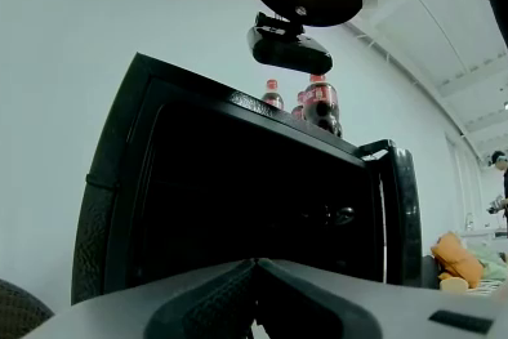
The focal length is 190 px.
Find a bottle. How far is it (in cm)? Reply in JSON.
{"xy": [321, 107], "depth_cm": 29.2}
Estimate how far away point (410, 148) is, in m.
1.470
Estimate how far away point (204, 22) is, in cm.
90.0
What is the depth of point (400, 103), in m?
1.603
